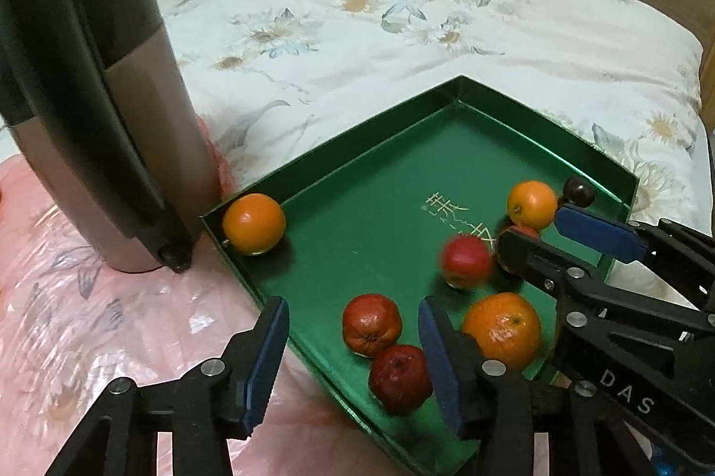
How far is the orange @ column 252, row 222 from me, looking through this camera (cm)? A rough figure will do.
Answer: about 19 centimeters
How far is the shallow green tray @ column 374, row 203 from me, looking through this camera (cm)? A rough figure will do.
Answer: about 24 centimeters
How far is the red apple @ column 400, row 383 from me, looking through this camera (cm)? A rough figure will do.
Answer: about 13 centimeters
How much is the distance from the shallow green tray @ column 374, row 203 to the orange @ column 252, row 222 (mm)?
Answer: about 92 millimeters
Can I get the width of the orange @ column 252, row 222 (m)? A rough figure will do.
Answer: about 0.04 meters
